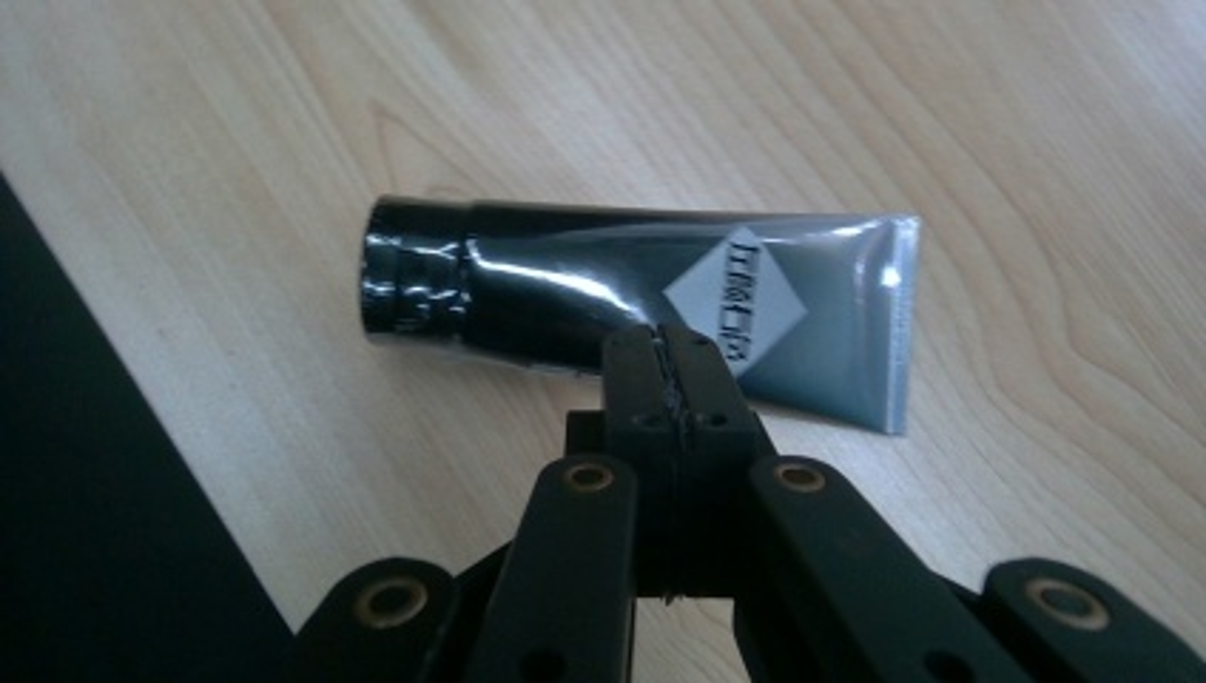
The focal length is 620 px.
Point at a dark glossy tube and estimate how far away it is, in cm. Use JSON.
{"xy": [570, 291], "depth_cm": 14.7}
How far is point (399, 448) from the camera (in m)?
0.17
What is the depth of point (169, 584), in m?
0.17
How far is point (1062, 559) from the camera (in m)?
0.17
